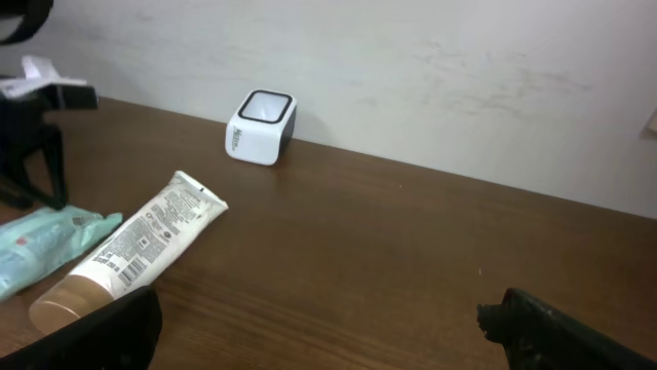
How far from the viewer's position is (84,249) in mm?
324

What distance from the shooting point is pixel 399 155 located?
617 millimetres

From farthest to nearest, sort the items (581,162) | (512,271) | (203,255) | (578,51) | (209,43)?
(209,43) > (581,162) > (578,51) > (512,271) > (203,255)

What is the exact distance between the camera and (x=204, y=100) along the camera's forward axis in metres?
0.668

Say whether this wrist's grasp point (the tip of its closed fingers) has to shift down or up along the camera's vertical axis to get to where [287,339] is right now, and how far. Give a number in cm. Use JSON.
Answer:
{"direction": "down", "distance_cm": 9.4}

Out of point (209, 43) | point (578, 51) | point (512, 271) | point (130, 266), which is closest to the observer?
point (130, 266)

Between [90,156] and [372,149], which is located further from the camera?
[372,149]

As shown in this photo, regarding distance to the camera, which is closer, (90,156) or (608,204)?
(90,156)

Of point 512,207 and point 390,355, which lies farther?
point 512,207

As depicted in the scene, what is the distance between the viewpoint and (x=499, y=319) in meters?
0.091

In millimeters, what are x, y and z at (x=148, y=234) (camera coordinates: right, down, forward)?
(-163, 47, 305)

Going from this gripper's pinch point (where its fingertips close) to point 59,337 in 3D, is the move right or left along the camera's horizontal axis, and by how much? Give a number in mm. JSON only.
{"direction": "left", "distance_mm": 51}

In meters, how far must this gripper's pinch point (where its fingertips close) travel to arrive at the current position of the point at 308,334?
0.209

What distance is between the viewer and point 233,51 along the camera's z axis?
60.8cm

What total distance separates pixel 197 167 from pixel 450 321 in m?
0.402

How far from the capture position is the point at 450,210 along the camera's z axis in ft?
1.612

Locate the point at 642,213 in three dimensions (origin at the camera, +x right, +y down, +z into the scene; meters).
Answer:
(0.530, 0.049, 0.553)

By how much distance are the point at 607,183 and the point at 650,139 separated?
85 millimetres

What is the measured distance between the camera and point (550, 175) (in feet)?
1.845

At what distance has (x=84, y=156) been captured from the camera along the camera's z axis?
492mm

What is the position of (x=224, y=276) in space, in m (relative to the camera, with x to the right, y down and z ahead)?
(-0.099, 0.091, 0.325)

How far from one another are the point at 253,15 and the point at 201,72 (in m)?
0.155

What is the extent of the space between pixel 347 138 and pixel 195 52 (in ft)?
1.081

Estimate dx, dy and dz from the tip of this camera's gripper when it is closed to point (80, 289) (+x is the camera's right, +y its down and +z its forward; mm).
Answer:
(-176, 41, 142)

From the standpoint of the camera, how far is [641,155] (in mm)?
513

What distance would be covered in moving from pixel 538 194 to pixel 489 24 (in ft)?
0.980

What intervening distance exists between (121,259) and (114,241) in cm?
1.9
